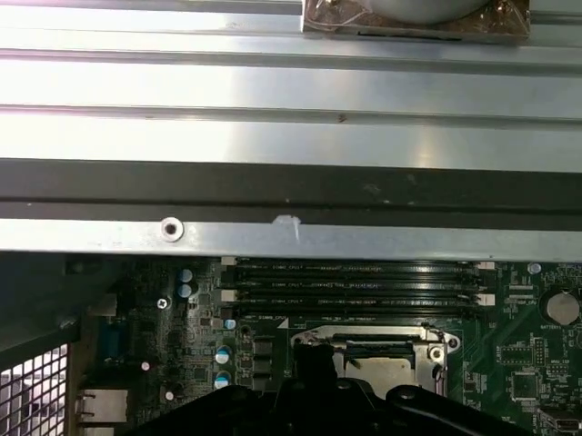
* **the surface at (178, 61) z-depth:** 25.1 cm
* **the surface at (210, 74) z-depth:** 25.1 cm
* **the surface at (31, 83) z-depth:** 24.6 cm
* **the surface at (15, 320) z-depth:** 11.5 cm
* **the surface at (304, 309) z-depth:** 21.6 cm
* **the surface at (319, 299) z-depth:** 21.8 cm
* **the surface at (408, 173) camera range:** 7.3 cm
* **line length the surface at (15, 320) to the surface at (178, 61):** 19.8 cm
